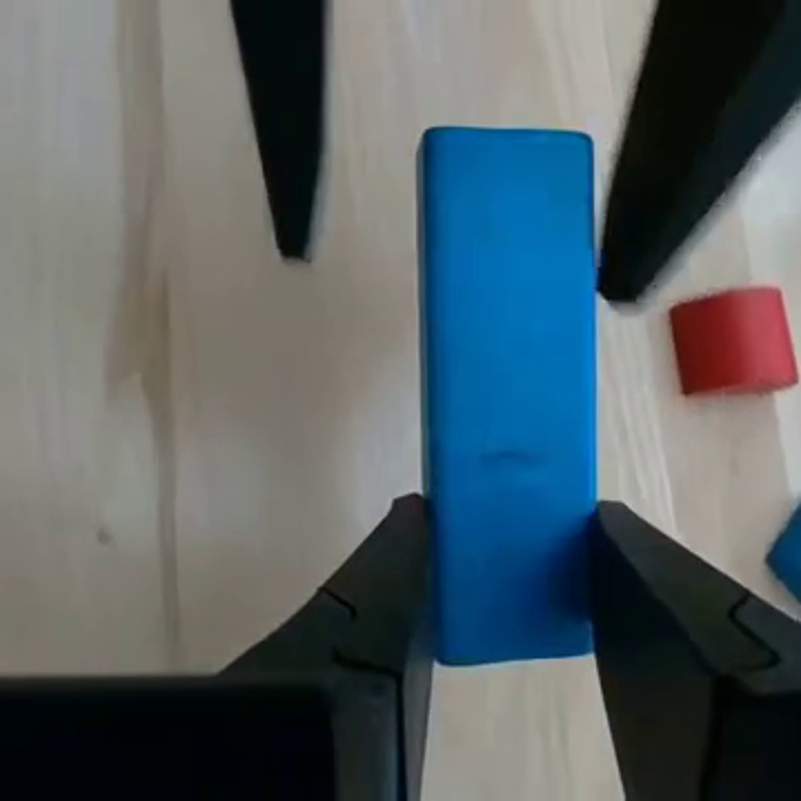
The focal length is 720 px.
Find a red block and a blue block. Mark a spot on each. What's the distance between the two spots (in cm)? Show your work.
Red block: at (730, 323), depth ≈ 21.4 cm
Blue block: at (508, 179), depth ≈ 9.8 cm
Difference across the image ≈ 7.7 cm
Depth difference = 21.4 − 9.8 = 11.6 cm
Total distance = √(difference across the image² + depth difference²) = √(7.7² + 11.6²) = 13.9 cm
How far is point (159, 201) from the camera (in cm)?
17.1
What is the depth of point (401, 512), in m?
0.10
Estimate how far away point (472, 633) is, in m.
0.10
